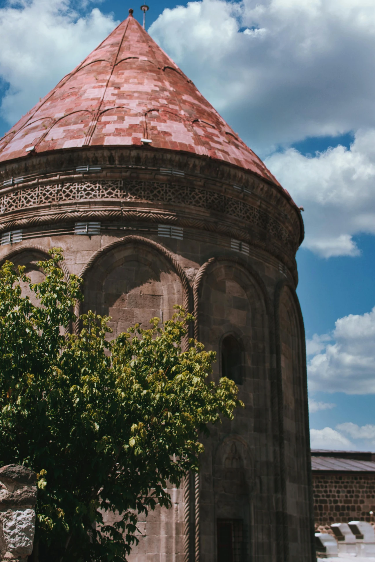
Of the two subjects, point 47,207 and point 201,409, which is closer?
point 201,409

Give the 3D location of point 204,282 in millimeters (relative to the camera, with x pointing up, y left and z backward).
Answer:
(-37, -352, -13639)

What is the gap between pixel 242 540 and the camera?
1282 cm

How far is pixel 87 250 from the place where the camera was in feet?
43.6

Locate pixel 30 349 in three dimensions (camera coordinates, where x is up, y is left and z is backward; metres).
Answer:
(-0.85, 1.95, -8.17)

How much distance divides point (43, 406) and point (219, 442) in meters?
5.95

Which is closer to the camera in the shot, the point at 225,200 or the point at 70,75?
the point at 225,200

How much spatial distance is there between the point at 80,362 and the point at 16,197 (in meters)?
6.97

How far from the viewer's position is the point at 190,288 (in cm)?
1331

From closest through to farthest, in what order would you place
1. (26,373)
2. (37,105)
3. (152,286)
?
(26,373) → (152,286) → (37,105)

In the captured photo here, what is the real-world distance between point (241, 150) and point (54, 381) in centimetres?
948

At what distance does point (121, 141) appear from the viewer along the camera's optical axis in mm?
13968

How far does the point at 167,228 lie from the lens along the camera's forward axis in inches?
539

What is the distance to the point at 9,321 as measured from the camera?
813 cm

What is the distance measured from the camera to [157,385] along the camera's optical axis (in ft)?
26.3

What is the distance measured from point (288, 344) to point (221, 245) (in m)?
3.05

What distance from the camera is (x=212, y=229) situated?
14.1m

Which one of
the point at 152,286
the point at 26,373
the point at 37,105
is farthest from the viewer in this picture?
the point at 37,105

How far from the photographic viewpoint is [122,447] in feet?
25.5

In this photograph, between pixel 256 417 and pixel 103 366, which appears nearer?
pixel 103 366

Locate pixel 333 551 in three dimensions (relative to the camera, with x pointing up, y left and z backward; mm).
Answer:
(-8402, -4539, -20438)

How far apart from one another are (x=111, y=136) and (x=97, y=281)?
128 inches

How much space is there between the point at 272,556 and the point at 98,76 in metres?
11.8
